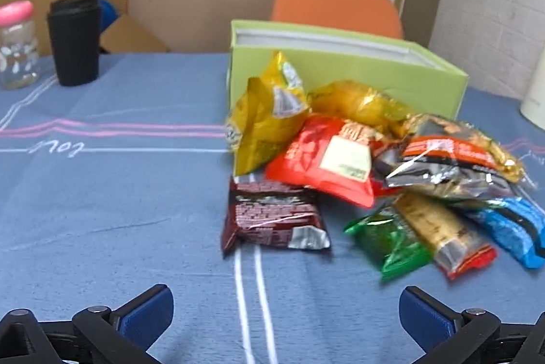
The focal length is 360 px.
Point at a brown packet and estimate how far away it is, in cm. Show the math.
Pixel: (272, 220)
Opposite edges: (226, 215), (319, 213)
Size in pixels = sqrt((319 - 226)^2 + (215 - 213)^2) = 93 px
Actual size: about 6.2 cm
Distance from the camera = focal length * actual size / size in pixels = 360 * 6.2 / 93 = 24.0 cm
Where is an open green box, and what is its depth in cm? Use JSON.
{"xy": [350, 70], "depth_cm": 36.1}
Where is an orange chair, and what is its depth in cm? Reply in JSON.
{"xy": [335, 7], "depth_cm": 80.9}
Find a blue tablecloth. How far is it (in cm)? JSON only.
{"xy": [64, 210], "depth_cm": 24.3}
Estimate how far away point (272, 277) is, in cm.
22.7
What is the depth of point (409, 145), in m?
0.252
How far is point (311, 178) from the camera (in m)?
0.257
